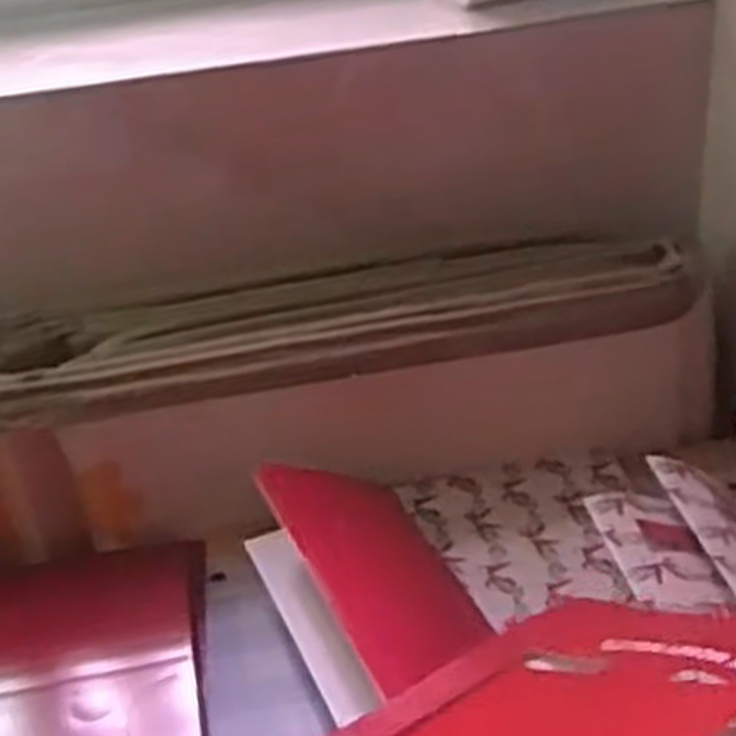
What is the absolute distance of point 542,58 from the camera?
0.995 meters

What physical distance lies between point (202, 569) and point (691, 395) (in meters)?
0.297

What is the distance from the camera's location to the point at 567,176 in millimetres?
1021

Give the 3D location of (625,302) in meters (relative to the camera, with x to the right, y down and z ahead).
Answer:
(0.142, -0.035, 0.685)

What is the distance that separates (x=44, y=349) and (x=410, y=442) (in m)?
0.211

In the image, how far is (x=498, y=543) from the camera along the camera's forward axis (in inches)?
26.09

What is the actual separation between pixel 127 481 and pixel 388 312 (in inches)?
6.78

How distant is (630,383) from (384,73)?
1.374ft

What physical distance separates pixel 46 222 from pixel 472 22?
0.442m

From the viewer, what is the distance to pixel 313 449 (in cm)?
69.1

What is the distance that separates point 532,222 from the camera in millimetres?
1040

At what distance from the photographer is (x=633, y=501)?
2.066 ft

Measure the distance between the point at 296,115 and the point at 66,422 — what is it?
1.430ft

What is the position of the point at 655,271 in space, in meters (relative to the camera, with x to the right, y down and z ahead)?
(0.159, -0.052, 0.688)

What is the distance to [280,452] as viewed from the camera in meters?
0.685

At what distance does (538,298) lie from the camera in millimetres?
694

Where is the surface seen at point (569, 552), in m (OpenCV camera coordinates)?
(0.108, 0.099, 0.649)

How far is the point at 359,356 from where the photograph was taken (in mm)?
684
